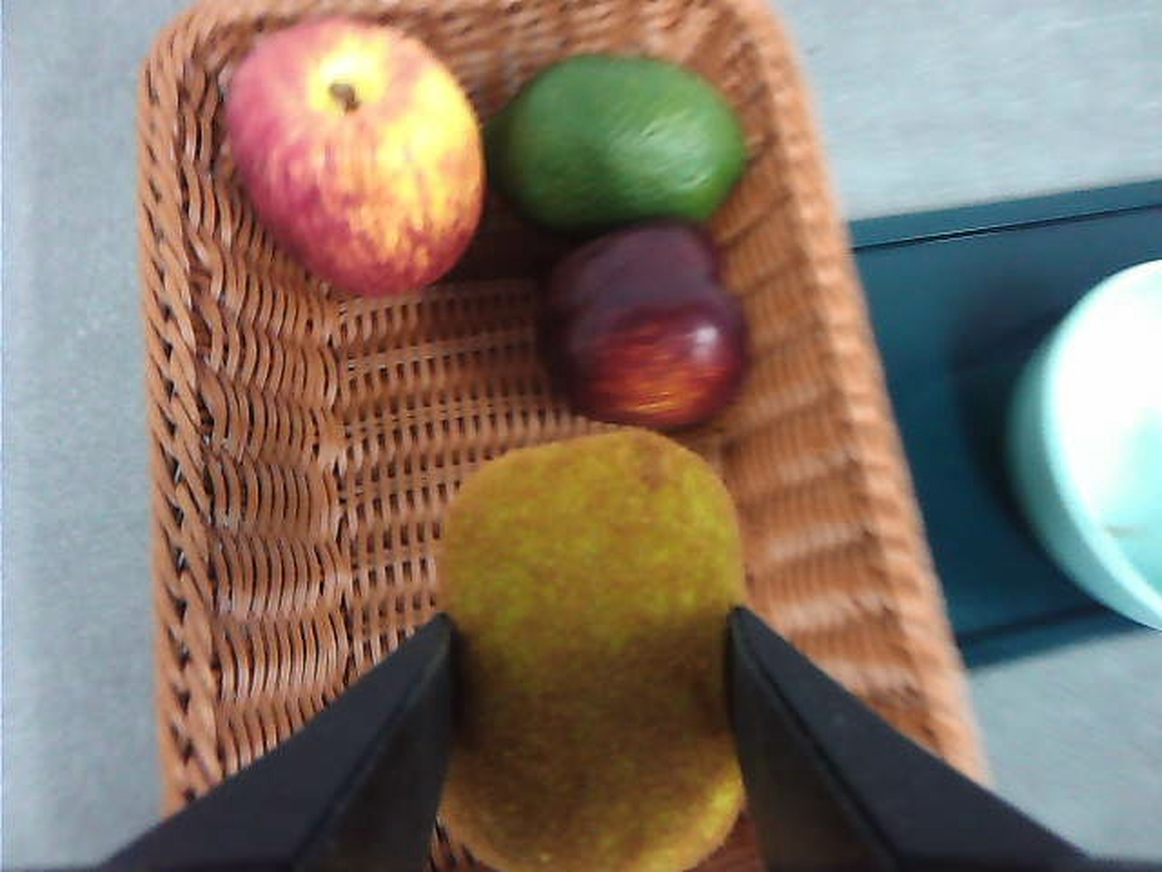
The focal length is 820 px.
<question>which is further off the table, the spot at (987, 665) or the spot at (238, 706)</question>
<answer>The spot at (238, 706)</answer>
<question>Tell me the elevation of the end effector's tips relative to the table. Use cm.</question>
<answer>15.3 cm</answer>
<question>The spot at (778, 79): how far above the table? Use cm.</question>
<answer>6.1 cm</answer>
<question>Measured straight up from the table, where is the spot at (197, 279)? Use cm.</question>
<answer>6.0 cm</answer>
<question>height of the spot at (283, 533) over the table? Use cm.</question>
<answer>3.5 cm</answer>
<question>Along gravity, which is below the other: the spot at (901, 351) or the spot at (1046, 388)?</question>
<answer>The spot at (901, 351)</answer>
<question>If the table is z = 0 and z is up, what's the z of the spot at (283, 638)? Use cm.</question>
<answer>3.6 cm</answer>
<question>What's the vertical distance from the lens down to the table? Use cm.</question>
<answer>27.9 cm</answer>
